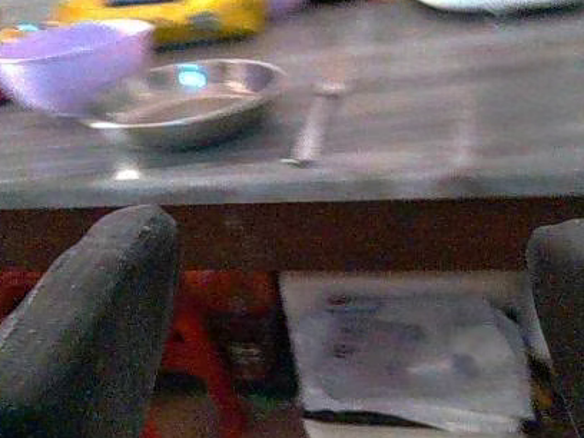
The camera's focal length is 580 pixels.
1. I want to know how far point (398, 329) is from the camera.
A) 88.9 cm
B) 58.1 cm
A)
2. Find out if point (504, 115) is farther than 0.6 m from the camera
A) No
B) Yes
A)
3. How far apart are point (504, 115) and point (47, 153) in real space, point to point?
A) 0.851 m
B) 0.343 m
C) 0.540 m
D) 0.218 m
B)
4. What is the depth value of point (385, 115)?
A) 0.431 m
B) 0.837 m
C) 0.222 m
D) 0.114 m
A)
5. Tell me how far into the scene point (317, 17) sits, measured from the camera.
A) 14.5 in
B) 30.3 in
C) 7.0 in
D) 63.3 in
B)
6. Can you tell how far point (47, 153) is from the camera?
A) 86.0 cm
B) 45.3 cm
B)
